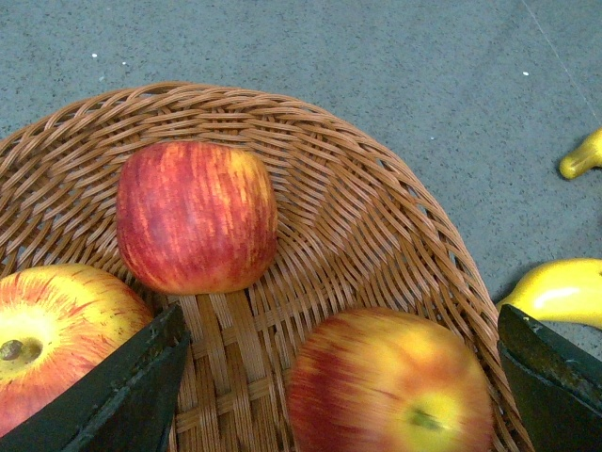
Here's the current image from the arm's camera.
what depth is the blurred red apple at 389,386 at 0.118 metres
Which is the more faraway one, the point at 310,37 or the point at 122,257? The point at 310,37
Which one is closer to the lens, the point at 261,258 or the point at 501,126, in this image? The point at 261,258
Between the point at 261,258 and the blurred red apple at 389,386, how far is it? 0.071 metres
